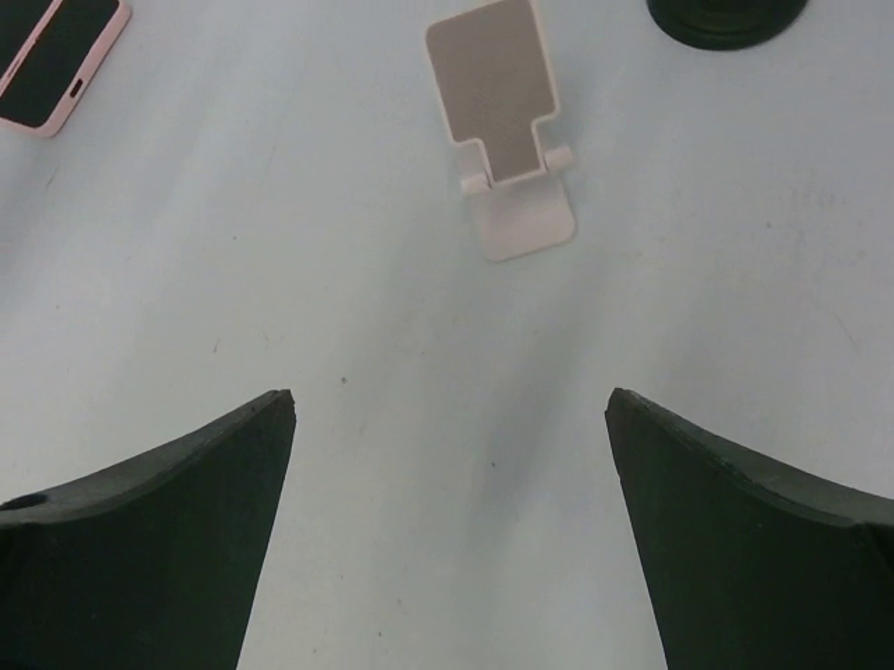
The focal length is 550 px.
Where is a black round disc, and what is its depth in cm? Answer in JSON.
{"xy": [703, 24], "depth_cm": 38.2}
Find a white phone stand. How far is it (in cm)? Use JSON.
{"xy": [495, 80], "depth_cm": 30.2}
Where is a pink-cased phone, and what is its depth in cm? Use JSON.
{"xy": [50, 126], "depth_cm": 48.1}
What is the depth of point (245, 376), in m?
0.390
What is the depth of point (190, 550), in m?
0.093
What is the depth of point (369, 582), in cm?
33.7
